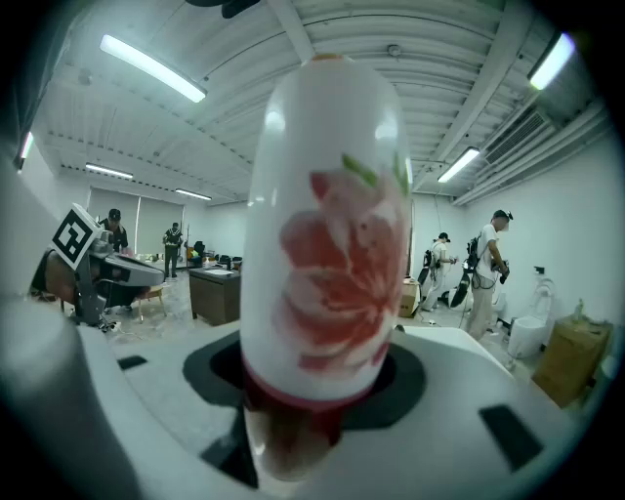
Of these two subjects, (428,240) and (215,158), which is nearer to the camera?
(215,158)

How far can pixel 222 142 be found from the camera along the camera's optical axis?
6.363 feet

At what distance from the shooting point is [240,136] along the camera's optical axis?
1.860 metres

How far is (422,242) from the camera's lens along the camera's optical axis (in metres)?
3.171

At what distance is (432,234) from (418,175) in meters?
1.530

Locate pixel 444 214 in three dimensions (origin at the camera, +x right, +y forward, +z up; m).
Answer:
(3.426, 2.902, 0.891)

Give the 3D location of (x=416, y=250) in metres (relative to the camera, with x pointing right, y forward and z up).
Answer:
(2.699, 3.240, -0.025)

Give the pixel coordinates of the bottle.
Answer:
(327, 226)

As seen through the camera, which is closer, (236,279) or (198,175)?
(236,279)

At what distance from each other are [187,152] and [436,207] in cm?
569.3

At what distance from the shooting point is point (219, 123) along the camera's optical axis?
1.511 metres

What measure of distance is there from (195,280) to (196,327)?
0.660m

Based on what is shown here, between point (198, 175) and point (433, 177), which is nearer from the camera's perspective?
point (433, 177)

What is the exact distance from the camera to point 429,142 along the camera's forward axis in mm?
1561

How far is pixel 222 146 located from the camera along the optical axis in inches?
80.88

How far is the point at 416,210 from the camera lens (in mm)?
3207

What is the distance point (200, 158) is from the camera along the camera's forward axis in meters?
2.295

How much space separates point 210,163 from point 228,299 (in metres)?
2.849
